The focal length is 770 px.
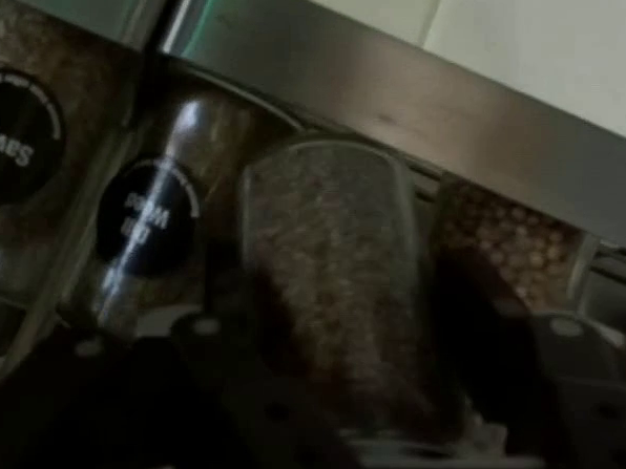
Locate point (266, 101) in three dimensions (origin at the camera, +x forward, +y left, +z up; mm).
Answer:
(177, 11, 31)

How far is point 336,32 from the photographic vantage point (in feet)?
0.58

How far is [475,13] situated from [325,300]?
6.63 inches

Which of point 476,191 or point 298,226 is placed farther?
point 476,191

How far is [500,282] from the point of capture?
15.1 centimetres

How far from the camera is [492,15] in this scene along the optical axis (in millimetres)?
285

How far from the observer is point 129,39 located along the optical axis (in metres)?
0.16

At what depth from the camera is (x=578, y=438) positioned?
98mm

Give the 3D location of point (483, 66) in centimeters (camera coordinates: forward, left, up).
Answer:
(28.3, -5.9, 6.0)

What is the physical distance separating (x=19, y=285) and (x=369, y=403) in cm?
8.4

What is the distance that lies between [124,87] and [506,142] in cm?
9.2

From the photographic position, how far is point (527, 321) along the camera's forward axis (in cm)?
13.6

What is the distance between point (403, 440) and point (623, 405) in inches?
1.82

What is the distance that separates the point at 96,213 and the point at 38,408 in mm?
92

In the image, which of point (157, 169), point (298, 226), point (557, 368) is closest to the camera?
point (557, 368)

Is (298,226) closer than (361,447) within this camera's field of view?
No

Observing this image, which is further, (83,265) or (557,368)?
(83,265)

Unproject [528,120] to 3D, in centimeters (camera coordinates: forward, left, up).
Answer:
(18.6, -4.9, 2.7)

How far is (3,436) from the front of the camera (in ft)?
0.31

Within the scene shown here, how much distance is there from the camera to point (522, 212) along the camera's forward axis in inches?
7.48

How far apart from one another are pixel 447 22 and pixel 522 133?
4.27 inches

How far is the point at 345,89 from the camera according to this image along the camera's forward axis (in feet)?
0.57

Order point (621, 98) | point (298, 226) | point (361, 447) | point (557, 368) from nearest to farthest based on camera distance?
point (557, 368), point (361, 447), point (298, 226), point (621, 98)
